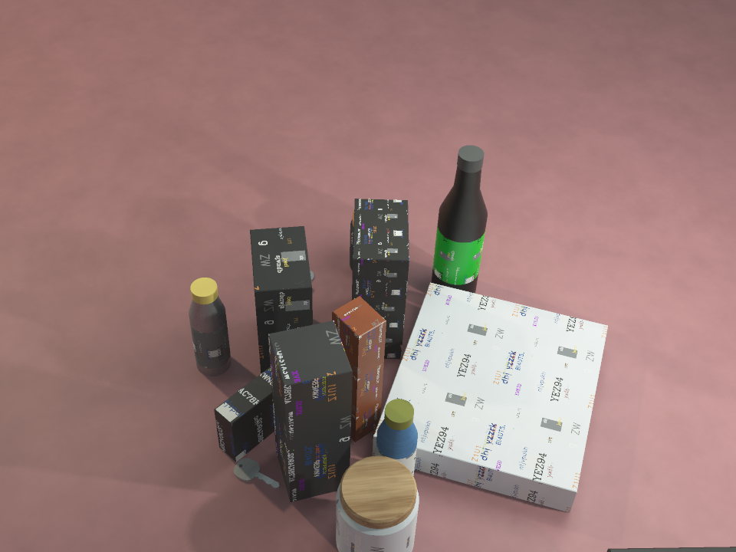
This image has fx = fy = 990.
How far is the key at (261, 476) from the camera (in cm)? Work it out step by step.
True span ≈ 5.5 cm
Edges: (236, 464), (279, 486)
Apparent span = √((279 − 236)² + (486 − 464)²) = 48 px
Depth = focal length × true span ÷ apparent span = 990 × 5.5 ÷ 48 = 113.4 cm
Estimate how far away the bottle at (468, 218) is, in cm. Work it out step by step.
True span ≈ 5.8 cm
Edges: (438, 214), (486, 221)
Apparent span = √((486 − 438)² + (221 − 214)²) = 49 px
Depth = focal length × true span ÷ apparent span = 990 × 5.8 ÷ 49 = 117.2 cm
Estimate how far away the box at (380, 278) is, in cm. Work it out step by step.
True span ≈ 6.3 cm
Edges: (352, 278), (407, 279)
Apparent span = √((407 − 352)² + (279 − 278)²) = 55 px
Depth = focal length × true span ÷ apparent span = 990 × 6.3 ÷ 55 = 113.4 cm
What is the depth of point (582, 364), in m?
1.18
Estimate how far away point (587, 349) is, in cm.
119.5
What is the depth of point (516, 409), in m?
1.13
